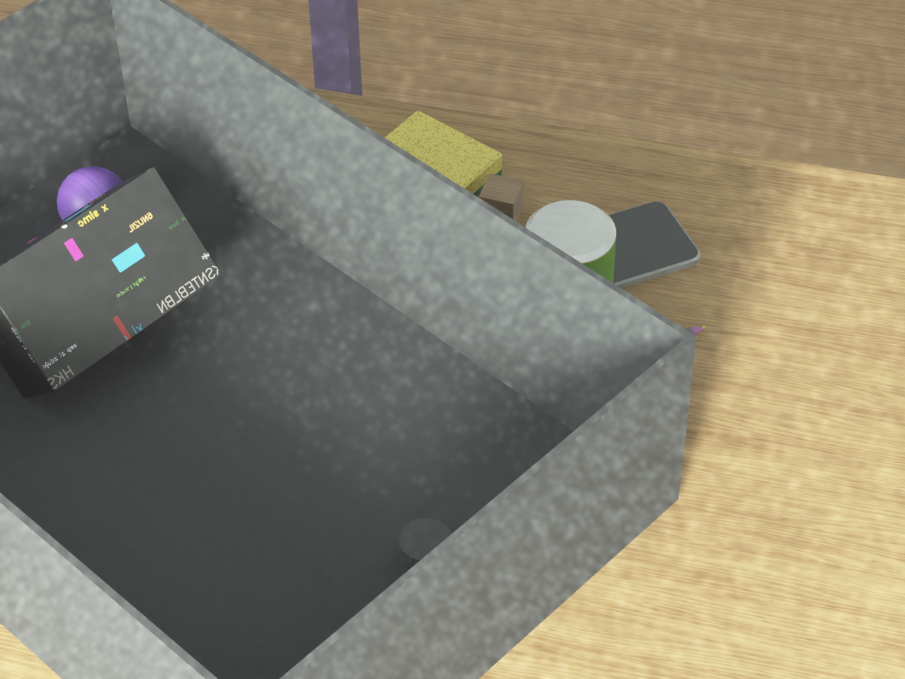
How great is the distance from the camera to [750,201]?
5.600ft

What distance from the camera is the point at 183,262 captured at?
1.57m

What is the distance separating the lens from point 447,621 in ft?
4.29

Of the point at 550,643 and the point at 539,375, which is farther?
the point at 539,375

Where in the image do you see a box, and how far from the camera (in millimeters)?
(96, 282), 1534 millimeters

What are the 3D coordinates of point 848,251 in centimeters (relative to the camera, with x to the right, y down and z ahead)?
(31.5, -7.0, 166.6)

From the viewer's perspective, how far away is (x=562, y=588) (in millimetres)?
1419

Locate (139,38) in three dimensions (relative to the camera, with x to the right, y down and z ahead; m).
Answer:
(-0.252, -0.242, 1.677)

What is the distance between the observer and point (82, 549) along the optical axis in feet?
4.81

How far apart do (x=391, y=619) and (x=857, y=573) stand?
0.38 meters

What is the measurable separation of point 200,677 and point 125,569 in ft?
0.89

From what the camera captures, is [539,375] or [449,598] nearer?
[449,598]

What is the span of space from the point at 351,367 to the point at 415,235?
0.380ft

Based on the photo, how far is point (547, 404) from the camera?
1.54 m

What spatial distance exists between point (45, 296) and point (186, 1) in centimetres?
193.3

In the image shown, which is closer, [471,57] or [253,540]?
[253,540]

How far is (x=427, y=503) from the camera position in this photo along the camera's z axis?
4.890 ft

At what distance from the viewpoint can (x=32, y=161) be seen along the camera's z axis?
1706 mm
